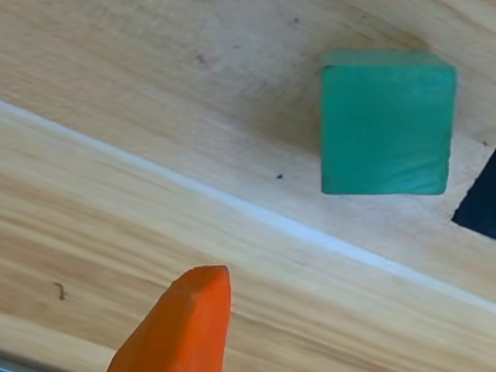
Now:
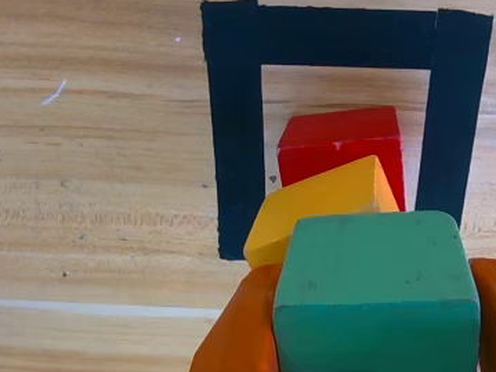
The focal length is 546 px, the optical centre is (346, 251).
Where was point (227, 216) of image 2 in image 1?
[486, 181]
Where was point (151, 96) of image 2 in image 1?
[494, 34]
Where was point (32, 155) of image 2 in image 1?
[334, 38]
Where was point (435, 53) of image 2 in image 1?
out of view
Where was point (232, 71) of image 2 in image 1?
out of view
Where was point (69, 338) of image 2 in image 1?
[235, 247]
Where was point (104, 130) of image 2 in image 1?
[426, 46]
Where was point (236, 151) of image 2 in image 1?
out of view
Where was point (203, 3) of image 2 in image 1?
out of view
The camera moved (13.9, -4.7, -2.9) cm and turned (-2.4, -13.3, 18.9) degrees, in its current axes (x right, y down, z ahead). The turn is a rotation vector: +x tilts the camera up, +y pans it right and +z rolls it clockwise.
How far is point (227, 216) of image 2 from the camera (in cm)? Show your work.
Match in image 1: (486, 181)
Lens distortion: small
With the camera's turn undone = (486, 181) rotated by (2.4, 13.3, -18.9) degrees = (593, 83)
Disparity in x = 593 − 227 = 366 px
Pixels from centre = 593 − 346 = 247 px
Depth = (focal length × move right − pixels from centre × move ahead) ÷ disparity = (546 × 13.9 − 247 × (-2.9)) ÷ 366 = (7589.4 − (-716.3)) ÷ 366 = 8305.7 ÷ 366 = 22.7 cm
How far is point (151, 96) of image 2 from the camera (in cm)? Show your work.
Match in image 1: (494, 34)
Lens distortion: small
With the camera's turn undone = (494, 34) rotated by (2.4, 13.3, -18.9) degrees = (550, -74)
Disparity in x = 550 − 151 = 399 px
Pixels from centre = 550 − 346 = 204 px
Depth = (focal length × move right − pixels from centre × move ahead) ÷ disparity = (546 × 13.9 − 204 × (-2.9)) ÷ 399 = (7589.4 − (-591.6)) ÷ 399 = 8181 ÷ 399 = 20.5 cm
